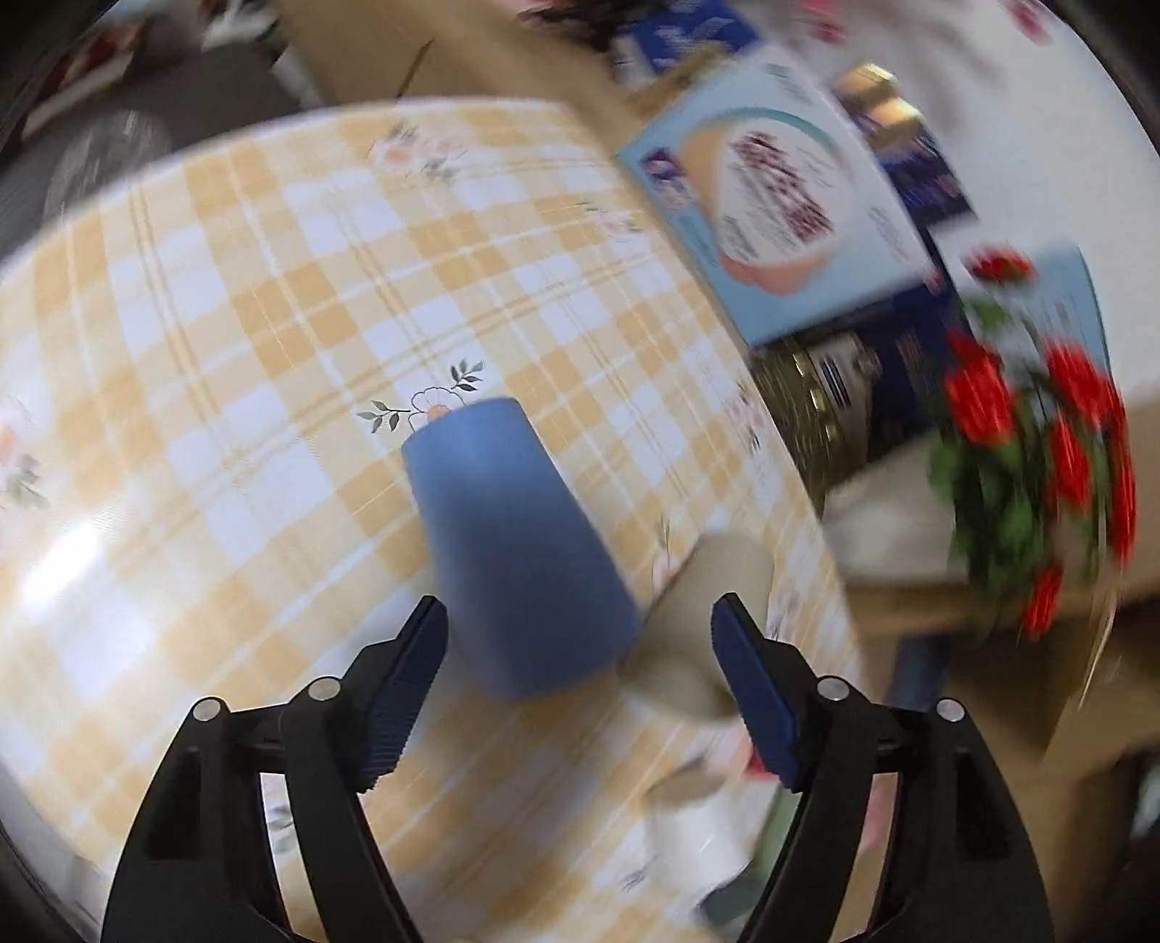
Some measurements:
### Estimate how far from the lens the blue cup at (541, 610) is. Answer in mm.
About 146 mm

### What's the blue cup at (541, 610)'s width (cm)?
About 6.2 cm

